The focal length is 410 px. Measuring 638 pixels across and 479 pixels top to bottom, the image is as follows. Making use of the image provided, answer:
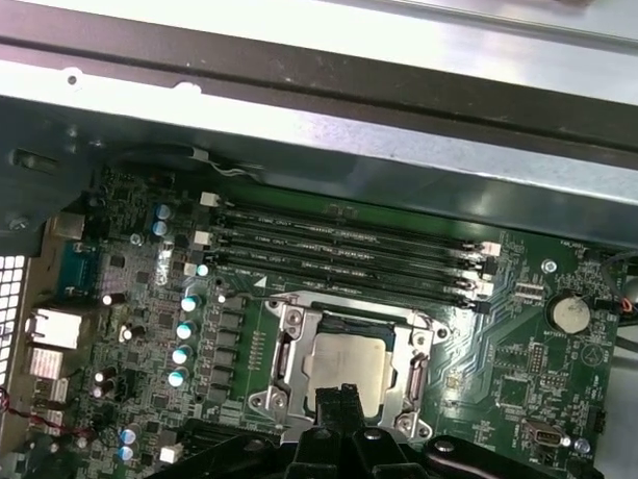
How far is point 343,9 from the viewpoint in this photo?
252 millimetres

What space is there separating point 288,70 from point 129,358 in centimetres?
20.3

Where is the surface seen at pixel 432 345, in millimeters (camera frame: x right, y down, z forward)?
(62, 58, 225)

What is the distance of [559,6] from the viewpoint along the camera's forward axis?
25.1 centimetres

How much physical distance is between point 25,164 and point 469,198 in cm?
16.7

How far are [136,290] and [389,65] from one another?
7.79 inches

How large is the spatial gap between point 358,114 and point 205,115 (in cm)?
3.0

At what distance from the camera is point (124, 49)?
79 millimetres

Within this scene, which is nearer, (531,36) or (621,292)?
(621,292)

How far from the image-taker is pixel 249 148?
0.534 feet

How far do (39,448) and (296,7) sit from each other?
0.290 metres

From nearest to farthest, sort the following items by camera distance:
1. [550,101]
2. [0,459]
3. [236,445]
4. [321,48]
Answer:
[550,101]
[236,445]
[0,459]
[321,48]

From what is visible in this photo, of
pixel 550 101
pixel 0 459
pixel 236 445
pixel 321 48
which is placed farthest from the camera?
pixel 321 48

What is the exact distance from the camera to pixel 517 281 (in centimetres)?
22.8

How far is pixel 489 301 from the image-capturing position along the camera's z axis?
22.7cm

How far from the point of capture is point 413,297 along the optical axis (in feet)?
0.742

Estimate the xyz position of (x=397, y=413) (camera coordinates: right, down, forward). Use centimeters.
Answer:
(4.2, 9.3, 22.0)

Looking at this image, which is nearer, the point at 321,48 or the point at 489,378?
the point at 489,378

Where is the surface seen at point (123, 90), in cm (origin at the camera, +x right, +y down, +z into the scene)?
(-3.8, -2.9, 8.0)

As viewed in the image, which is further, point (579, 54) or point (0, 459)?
point (579, 54)

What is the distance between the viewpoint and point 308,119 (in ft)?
0.262

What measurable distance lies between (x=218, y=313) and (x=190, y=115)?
0.164m

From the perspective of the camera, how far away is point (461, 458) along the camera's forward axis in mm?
102
